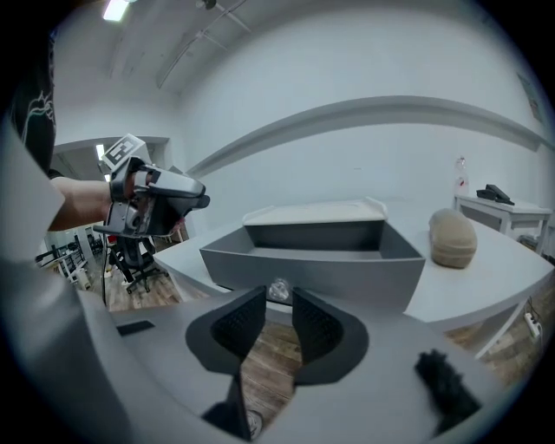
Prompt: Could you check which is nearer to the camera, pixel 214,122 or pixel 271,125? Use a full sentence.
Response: Comparing pixel 214,122 with pixel 271,125, the nearer to the camera is pixel 271,125.

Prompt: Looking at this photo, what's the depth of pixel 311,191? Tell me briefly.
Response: Pixel 311,191 lies at roughly 1.107 metres from the camera.

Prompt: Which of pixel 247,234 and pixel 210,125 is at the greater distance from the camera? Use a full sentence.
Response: Comparing pixel 247,234 with pixel 210,125, the object at greater depth is pixel 210,125.

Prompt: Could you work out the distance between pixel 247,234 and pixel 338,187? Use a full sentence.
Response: The direct distance between pixel 247,234 and pixel 338,187 works out to 0.975 metres.

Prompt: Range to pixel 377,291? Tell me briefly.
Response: The photo places pixel 377,291 at a depth of 0.097 metres.

